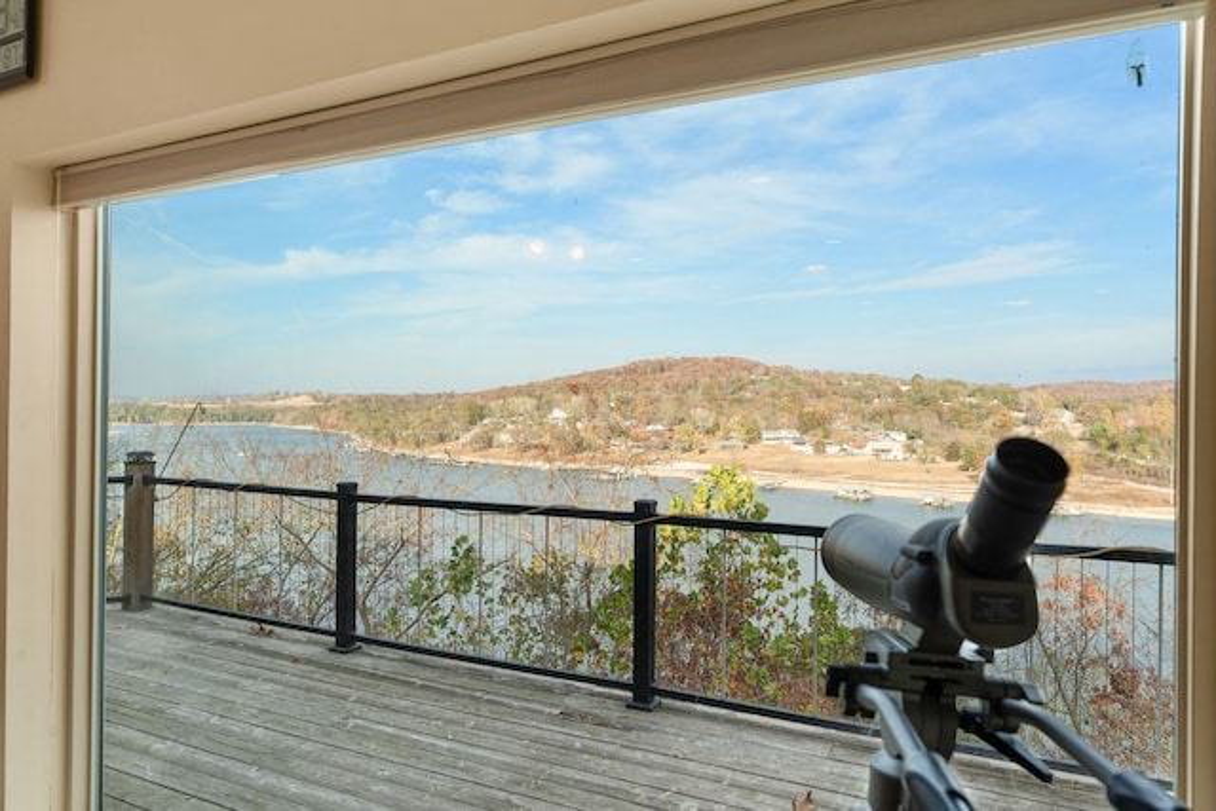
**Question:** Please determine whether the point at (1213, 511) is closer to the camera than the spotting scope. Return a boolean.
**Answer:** false

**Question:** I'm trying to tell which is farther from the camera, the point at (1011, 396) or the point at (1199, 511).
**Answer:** the point at (1011, 396)

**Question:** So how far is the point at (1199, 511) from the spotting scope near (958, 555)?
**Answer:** 39.0 cm

